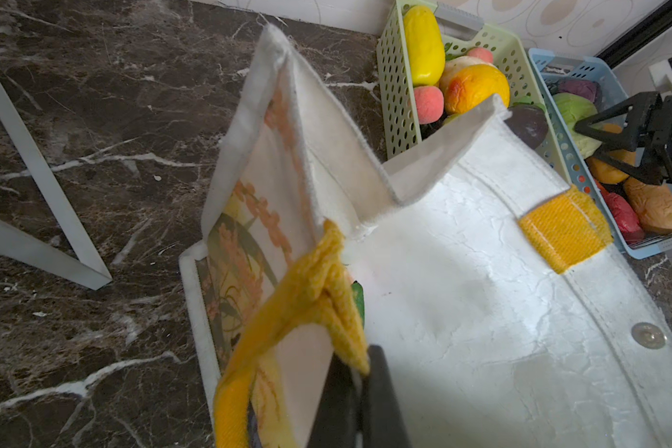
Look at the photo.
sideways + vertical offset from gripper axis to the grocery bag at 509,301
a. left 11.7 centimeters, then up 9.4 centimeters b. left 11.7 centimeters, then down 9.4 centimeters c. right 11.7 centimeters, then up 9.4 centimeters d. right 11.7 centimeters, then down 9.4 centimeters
d. right 11.7 centimeters, then down 9.4 centimeters
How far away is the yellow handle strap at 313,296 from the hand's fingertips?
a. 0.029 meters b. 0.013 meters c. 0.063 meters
a. 0.029 meters
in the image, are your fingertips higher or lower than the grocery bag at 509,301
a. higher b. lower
b. lower
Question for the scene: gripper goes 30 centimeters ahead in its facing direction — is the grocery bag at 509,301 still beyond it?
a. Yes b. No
b. No
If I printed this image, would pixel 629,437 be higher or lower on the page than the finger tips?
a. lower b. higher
a. lower
